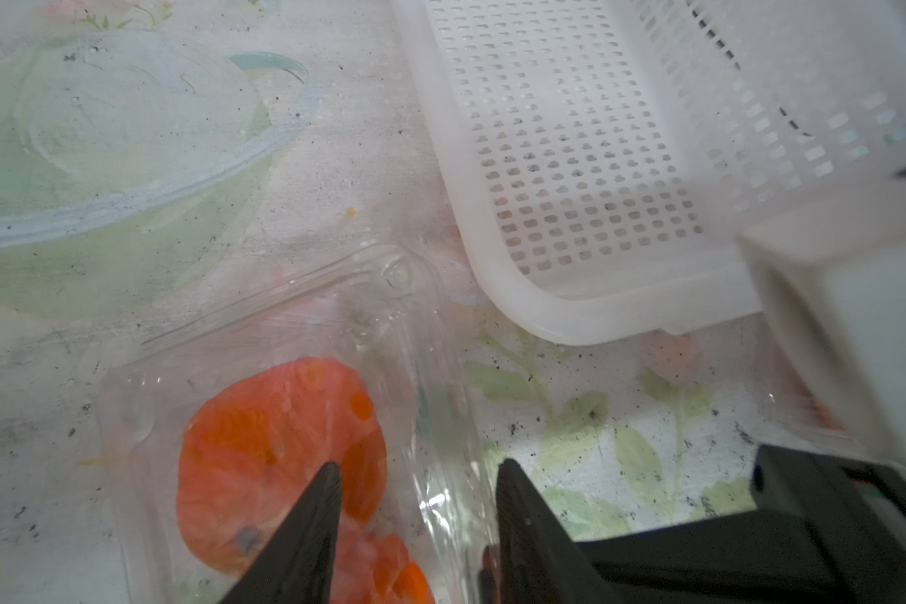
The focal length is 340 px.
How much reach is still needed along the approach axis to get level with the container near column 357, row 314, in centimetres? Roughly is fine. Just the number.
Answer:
11
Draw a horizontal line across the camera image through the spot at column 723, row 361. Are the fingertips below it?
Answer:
yes
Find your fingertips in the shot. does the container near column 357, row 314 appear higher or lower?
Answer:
higher
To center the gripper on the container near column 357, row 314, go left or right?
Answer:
left
